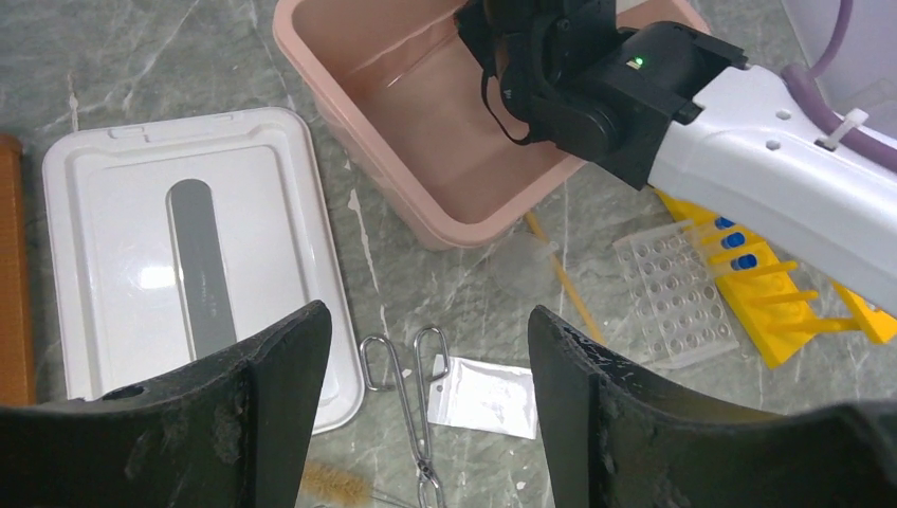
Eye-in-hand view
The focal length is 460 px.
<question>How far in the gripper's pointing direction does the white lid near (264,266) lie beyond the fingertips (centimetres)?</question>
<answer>15.6 centimetres</answer>
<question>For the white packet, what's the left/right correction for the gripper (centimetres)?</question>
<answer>Right: 4.3 centimetres</answer>
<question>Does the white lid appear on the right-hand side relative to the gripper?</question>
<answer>No</answer>
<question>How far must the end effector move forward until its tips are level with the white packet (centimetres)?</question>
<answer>8.0 centimetres</answer>
